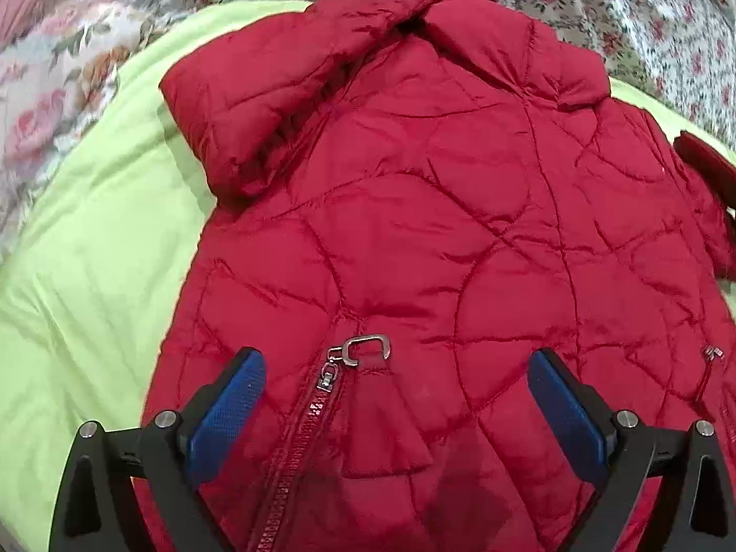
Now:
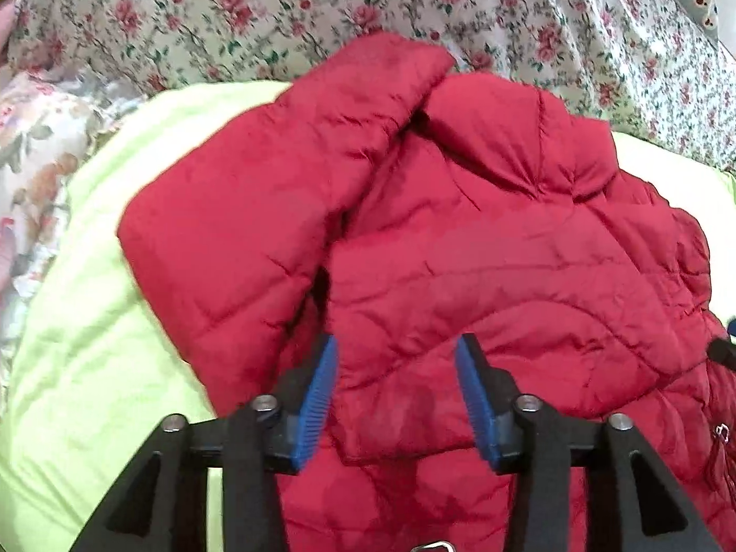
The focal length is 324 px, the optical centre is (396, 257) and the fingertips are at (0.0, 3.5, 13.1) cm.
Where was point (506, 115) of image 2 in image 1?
[495, 28]
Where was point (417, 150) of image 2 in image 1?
[414, 44]
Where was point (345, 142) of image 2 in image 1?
[354, 24]
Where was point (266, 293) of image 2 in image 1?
[274, 90]
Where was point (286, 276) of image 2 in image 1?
[292, 85]
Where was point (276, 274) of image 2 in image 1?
[284, 82]
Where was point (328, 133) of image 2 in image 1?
[342, 20]
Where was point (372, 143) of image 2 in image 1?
[374, 23]
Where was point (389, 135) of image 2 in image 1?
[389, 22]
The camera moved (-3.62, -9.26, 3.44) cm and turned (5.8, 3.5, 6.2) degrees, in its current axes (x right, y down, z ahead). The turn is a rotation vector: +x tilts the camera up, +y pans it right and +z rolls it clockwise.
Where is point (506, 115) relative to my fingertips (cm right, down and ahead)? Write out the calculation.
In image 1: (495, 28)
Lens distortion: too large to triangulate
Estimated depth ≈ 25.9 cm
Right of the camera ≈ 9.8 cm
Down from the camera ≈ -12.7 cm
From the fingertips = (right, down, depth) - fingertips = (9.8, -12.7, 25.9) - (0.0, 3.5, 13.1) = (9.8, -16.2, 12.8) cm
Between the fingers? no
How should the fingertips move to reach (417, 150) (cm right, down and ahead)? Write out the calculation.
In image 1: (414, 44)
Lens distortion: too large to triangulate
Estimated depth ≈ 24.7 cm
Right of the camera ≈ 1.7 cm
Down from the camera ≈ -8.5 cm
From the fingertips = (right, down, depth) - fingertips = (1.7, -8.5, 24.7) - (0.0, 3.5, 13.1) = (1.7, -12.0, 11.6) cm
Between the fingers? no
